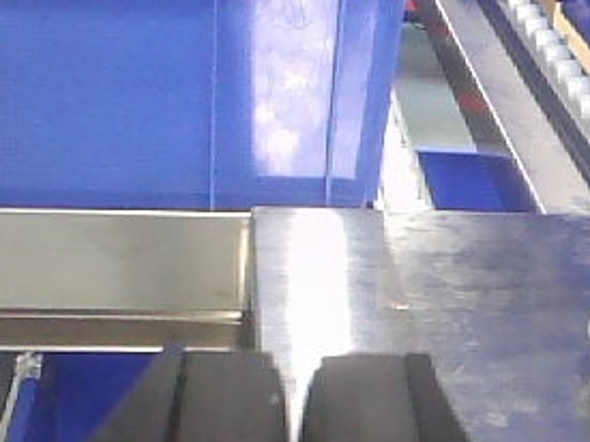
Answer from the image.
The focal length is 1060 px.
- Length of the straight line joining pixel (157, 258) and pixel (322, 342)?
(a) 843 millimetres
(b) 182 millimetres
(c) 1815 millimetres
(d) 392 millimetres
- b
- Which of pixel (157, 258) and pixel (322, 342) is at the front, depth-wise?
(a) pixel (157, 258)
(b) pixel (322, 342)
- b
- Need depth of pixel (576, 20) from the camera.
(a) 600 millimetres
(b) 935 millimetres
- b
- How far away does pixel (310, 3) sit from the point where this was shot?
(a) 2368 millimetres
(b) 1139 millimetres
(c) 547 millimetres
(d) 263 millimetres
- c
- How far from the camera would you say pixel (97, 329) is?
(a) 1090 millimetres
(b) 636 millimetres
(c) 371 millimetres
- b
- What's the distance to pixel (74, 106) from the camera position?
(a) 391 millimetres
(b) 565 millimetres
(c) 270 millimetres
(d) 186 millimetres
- b
